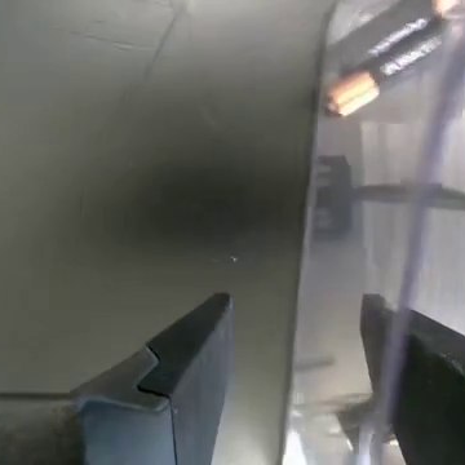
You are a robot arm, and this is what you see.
Guess how far the dark copper-tipped battery located at column 377, row 75 is from the lens.
Answer: The camera is 0.138 m from the dark copper-tipped battery located at column 377, row 75.
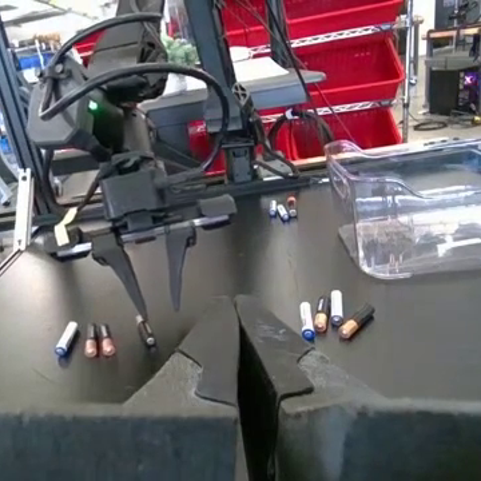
Guess how far the dark copper-tipped battery located at column 358, row 319 is from the lens.
Answer: The camera is 0.358 m from the dark copper-tipped battery located at column 358, row 319.
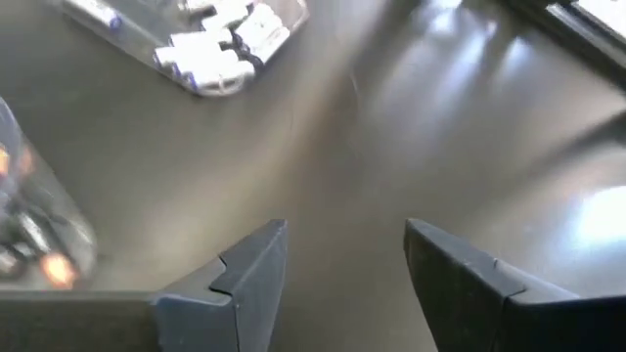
Guess how far the white battery located at column 192, row 63 is from the lens.
Answer: The camera is 0.210 m from the white battery located at column 192, row 63.
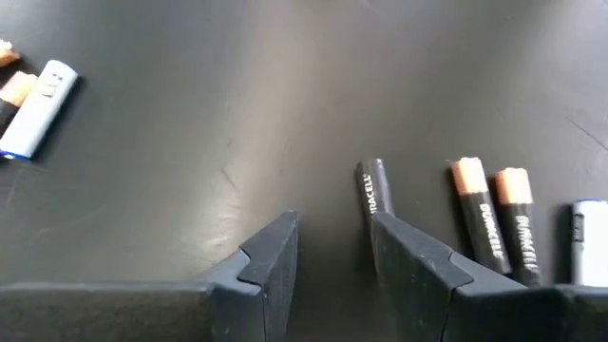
Guess how far the dark copper-tipped battery located at column 467, row 169 is from the lens.
Answer: The camera is 0.124 m from the dark copper-tipped battery located at column 467, row 169.
